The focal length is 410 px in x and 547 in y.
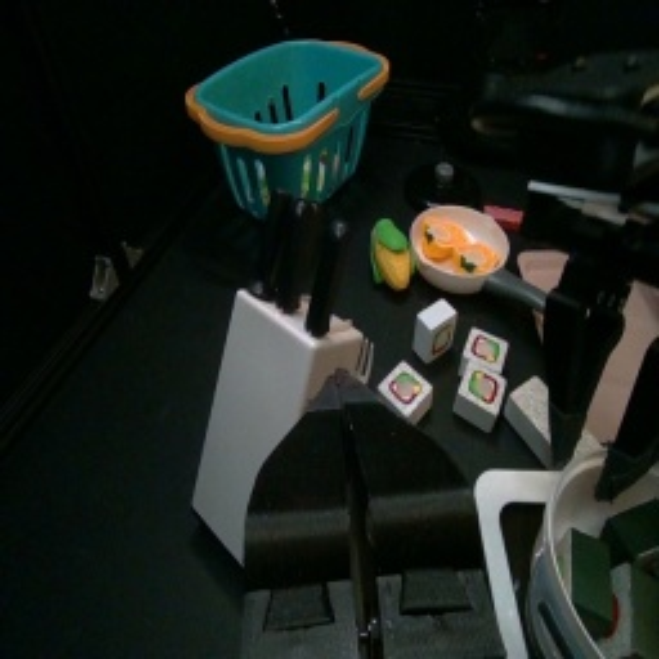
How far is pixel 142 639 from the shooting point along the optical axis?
26.1 centimetres

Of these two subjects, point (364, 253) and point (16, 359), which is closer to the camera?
point (16, 359)

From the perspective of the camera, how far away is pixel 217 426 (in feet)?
0.889

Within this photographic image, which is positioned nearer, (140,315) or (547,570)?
(547,570)

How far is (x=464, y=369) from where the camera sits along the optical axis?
367mm

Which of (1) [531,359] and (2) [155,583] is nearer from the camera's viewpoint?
(2) [155,583]

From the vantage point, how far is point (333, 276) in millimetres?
223

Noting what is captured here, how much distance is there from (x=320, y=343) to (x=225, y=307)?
229mm

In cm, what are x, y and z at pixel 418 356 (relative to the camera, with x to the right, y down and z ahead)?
(8.4, 1.7, 38.7)

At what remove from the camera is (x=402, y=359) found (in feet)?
1.267

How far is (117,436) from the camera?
348mm

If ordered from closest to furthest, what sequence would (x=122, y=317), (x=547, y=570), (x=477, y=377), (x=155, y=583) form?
(x=547, y=570)
(x=155, y=583)
(x=477, y=377)
(x=122, y=317)

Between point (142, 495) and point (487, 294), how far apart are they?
1.178 ft

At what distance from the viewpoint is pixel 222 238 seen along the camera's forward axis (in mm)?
502

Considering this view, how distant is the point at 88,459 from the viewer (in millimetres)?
337

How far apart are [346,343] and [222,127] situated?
0.284 meters

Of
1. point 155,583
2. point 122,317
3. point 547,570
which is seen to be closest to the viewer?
point 547,570

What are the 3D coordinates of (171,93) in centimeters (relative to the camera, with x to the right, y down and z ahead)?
(-20.2, -22.6, 50.7)

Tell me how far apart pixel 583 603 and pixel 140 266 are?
468 mm

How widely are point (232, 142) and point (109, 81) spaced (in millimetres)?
135

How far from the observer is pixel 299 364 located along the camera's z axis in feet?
0.761

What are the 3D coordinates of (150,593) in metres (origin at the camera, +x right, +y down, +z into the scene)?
(-0.125, 0.136, 0.277)

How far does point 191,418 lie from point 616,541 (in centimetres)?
31.4
